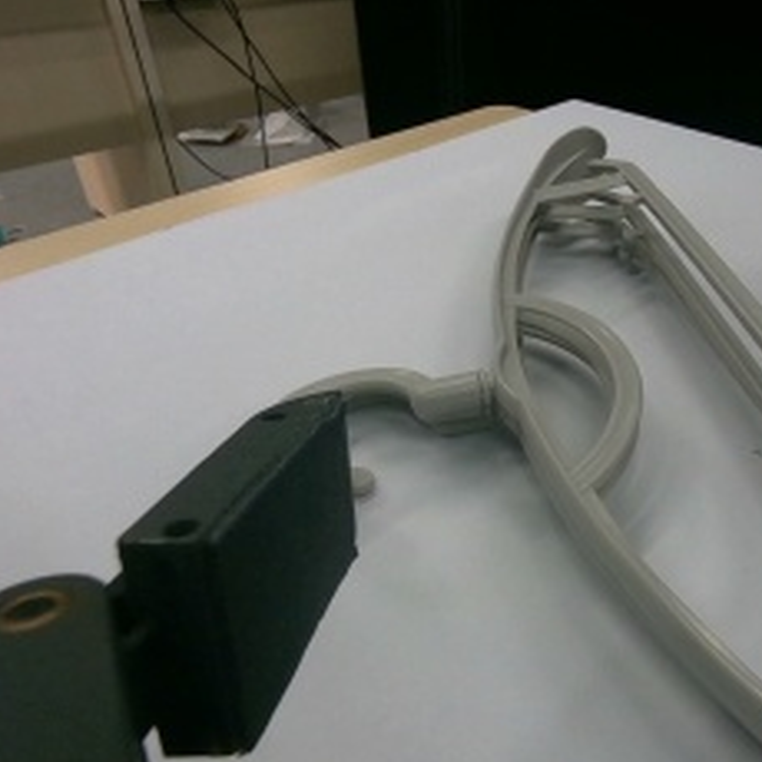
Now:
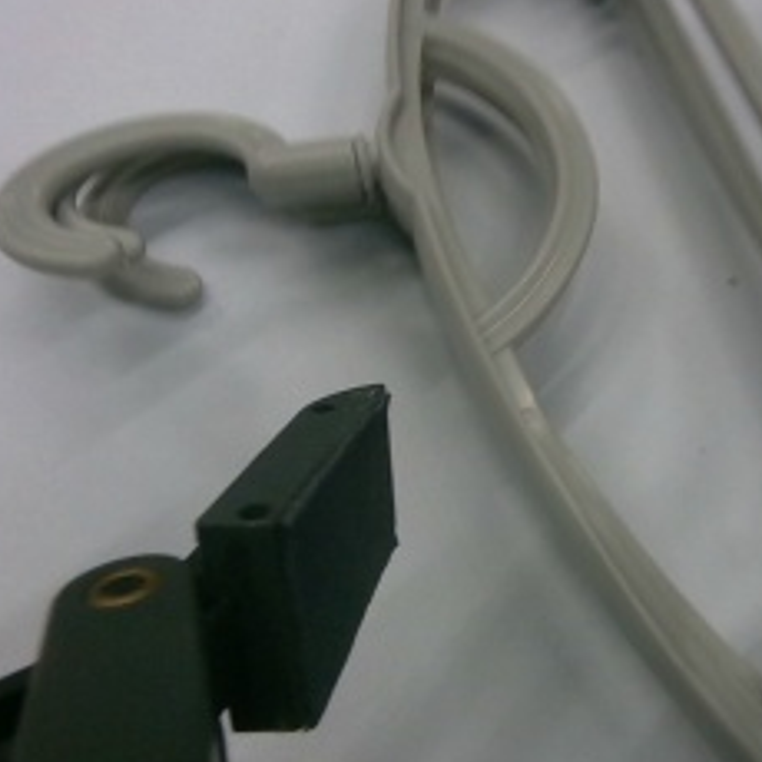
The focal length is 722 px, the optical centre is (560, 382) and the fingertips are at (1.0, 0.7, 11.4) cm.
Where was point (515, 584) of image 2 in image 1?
[606, 670]
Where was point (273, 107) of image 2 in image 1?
[419, 363]
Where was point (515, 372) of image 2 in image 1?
[599, 504]
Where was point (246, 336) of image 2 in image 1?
[406, 511]
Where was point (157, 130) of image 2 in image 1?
[345, 380]
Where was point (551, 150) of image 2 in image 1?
[608, 367]
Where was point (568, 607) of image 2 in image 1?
[652, 682]
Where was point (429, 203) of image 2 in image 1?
[529, 404]
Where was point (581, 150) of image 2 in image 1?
[628, 363]
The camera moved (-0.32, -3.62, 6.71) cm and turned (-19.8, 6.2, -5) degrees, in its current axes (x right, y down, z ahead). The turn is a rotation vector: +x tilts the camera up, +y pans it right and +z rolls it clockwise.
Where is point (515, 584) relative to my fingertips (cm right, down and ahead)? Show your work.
Match in image 1: (606, 670)
Lens distortion: small
Without the rotation = (606, 670) rotated by (19.8, -6.2, 5) degrees = (514, 406)
Disparity in y = 406 - 584 = -178 px
Pixels from centre = 406 - 382 = 24 px
Depth = (focal length * move down - pixels from centre * move ahead) / disparity = (722 * (-3.62) - 24 * 6.71) / (-178) = (-2613.64 - 161.04) / (-178) = -2774.68 / (-178) = 15.6 cm
Right of the camera = (x - centre x) * depth / focal length = (515 - 560) * 15.6 / 722 = -1.0 cm
Down from the camera = (y - centre y) * depth / focal length = (584 - 382) * 15.6 / 722 = 4.4 cm
From the fingertips = (right, down, depth) - fingertips = (-1.0, 4.4, 15.6) - (1.0, 0.7, 11.4) = (-2.0, 3.7, 4.2) cm
Between the fingers? no
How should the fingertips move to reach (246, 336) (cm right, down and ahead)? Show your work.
Match in image 1: (406, 511)
Lens distortion: small
Without the rotation = (406, 511) rotated by (19.8, -6.2, 5) degrees = (321, 241)
Disparity in y = 241 - 336 = -95 px
Pixels from centre = 241 - 382 = -141 px
Depth = (focal length * move down - pixels from centre * move ahead) / disparity = (722 * (-3.62) - (-141) * 6.71) / (-95) = (-2613.64 - (-946.11)) / (-95) = -1667.53 / (-95) = 17.6 cm
Right of the camera = (x - centre x) * depth / focal length = (246 - 560) * 17.6 / 722 = -7.7 cm
Down from the camera = (y - centre y) * depth / focal length = (336 - 382) * 17.6 / 722 = -1.1 cm
From the fingertips = (right, down, depth) - fingertips = (-7.7, -1.1, 17.6) - (1.0, 0.7, 11.4) = (-8.7, -1.8, 6.2) cm
Between the fingers? no
